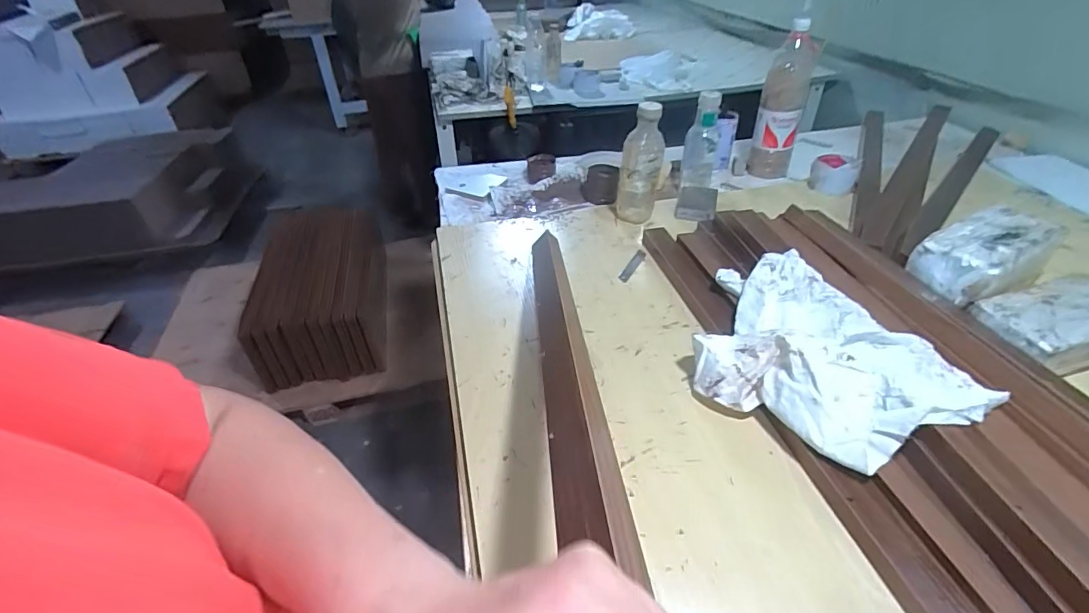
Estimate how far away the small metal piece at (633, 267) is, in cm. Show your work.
Opposite edges: (644, 250), (620, 281)
Actual span: about 6.5 cm
Apparent span = sqrt((644 - 620)^2 + (281 - 250)^2) = 39 px
Focal length: about 500 px
Distance = focal length * actual span / apparent span = 500 * 6.5 / 39 = 83.3 cm
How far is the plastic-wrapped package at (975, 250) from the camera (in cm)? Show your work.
Opposite edges: (915, 277), (1062, 228)
Actual span: about 22.0 cm
Apparent span = sqrt((1062 - 915)^2 + (277 - 228)^2) = 155 px
Distance = focal length * actual span / apparent span = 500 * 22.0 / 155 = 71.0 cm
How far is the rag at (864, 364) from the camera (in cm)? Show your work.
Opposite edges: (719, 269), (952, 425)
Actual span: about 33.5 cm
Apparent span = sqrt((952 - 719)^2 + (425 - 269)^2) = 280 px
Distance = focal length * actual span / apparent span = 500 * 33.5 / 280 = 59.8 cm
